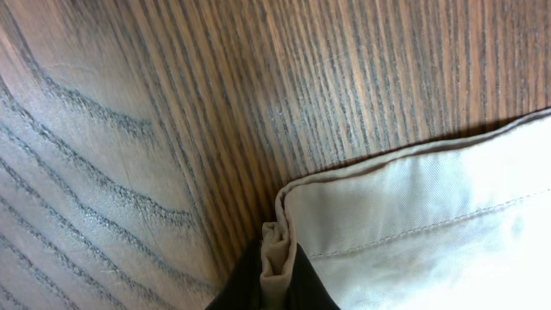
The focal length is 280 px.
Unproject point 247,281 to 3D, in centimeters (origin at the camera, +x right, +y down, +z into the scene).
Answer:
(-0.6, 3.0, 6.6)

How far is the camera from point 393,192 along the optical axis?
9.8cm

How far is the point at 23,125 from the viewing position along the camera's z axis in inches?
3.08

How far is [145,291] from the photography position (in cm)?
9.6

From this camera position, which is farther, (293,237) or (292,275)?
(293,237)

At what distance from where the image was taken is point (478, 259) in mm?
111

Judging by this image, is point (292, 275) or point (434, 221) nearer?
point (292, 275)

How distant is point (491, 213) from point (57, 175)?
0.148 meters

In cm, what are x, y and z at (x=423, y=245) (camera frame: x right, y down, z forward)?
(5.6, 3.4, 10.5)

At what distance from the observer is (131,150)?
8.4 centimetres

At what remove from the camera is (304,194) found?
94 mm

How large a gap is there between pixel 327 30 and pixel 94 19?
0.211 feet

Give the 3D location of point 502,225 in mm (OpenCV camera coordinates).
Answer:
(87, 27, 107)

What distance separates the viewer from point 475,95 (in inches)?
3.76

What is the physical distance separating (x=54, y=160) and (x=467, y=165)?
13.3cm

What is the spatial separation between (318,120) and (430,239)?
64 mm

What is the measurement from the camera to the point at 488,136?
9.9 cm

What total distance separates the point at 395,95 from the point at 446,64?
0.064ft

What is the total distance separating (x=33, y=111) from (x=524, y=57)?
15.4 centimetres

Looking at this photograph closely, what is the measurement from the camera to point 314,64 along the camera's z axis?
3.38 inches
